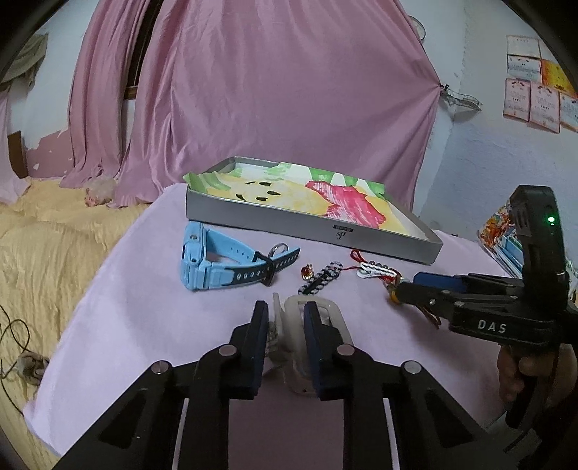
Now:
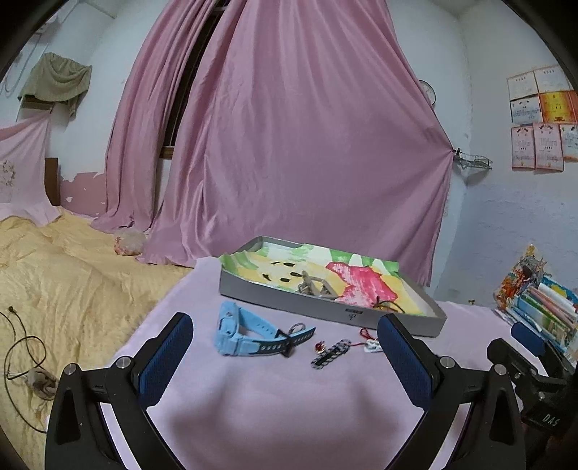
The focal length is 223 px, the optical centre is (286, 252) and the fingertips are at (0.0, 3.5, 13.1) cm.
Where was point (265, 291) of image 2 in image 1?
[238, 208]
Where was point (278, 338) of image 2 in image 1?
[256, 263]
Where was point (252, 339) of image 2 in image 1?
[224, 266]
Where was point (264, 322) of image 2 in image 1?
[239, 244]
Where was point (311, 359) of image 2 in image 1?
[297, 287]
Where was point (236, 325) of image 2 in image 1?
[203, 249]
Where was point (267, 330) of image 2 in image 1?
[243, 254]
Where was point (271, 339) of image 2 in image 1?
[248, 264]
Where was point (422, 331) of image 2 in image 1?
[416, 256]
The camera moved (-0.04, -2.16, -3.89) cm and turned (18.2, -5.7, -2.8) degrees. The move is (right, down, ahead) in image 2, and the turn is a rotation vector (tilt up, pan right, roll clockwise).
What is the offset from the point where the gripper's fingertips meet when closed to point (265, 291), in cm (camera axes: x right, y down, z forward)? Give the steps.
Match in image 1: (238, 208)
Lens distortion: too large to triangulate
Estimated depth ≈ 27.8 cm
Right of the camera = (x - centre x) × depth / focal length = (265 - 286) × 27.8 / 223 = -2.6 cm
Down from the camera = (y - centre y) × depth / focal length = (291 - 252) × 27.8 / 223 = 4.9 cm
Offset = (right, down, depth) - fingertips = (-2.6, 4.9, 27.8) - (0.0, 3.5, 13.1) = (-2.6, 1.4, 14.7) cm
Would closing now pinch that exact spot? no
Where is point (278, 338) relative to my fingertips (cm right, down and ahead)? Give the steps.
Match in image 1: (256, 263)
Lens distortion: small
Without the rotation = (256, 263) rotated by (-18.2, 5.7, 2.8) degrees = (275, 336)
Disparity in x = 275 - 278 = -3 px, too small to triangulate
Estimated depth ≈ 20.0 cm
Right of the camera ≈ -0.7 cm
Down from the camera ≈ 8.2 cm
Offset = (right, down, depth) - fingertips = (-0.7, 8.2, 20.0) - (0.0, 3.5, 13.1) = (-0.7, 4.7, 6.9) cm
Would closing now pinch that exact spot? no
